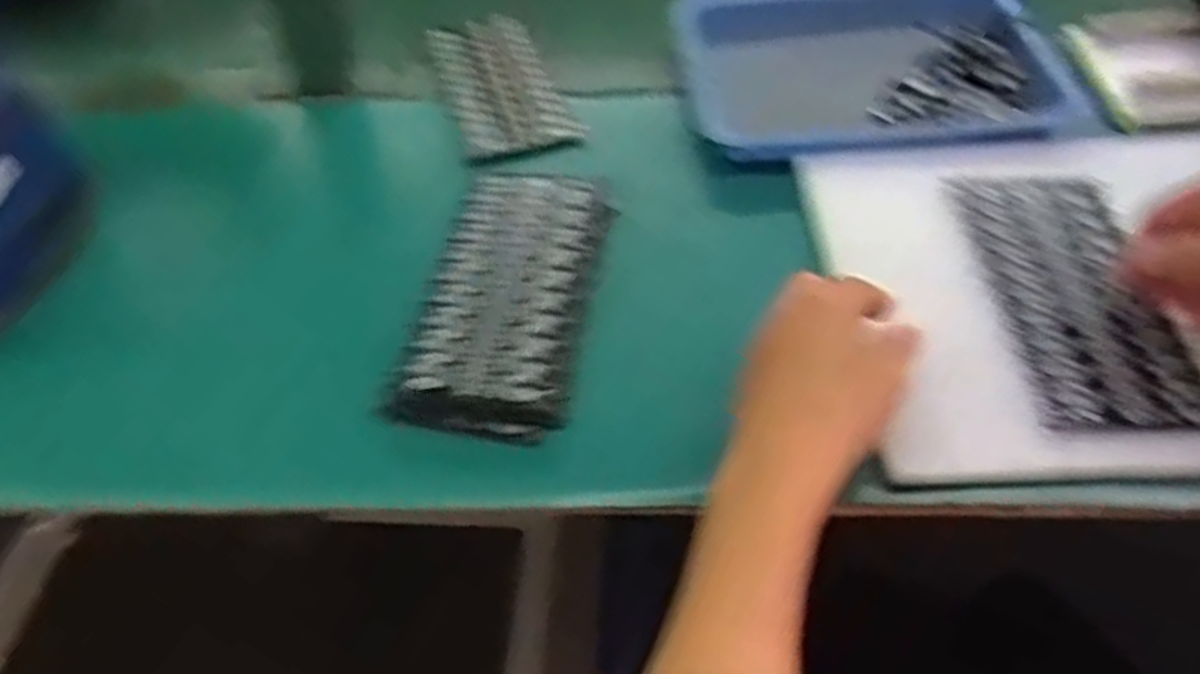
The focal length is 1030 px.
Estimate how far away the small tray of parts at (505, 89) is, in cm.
68.1
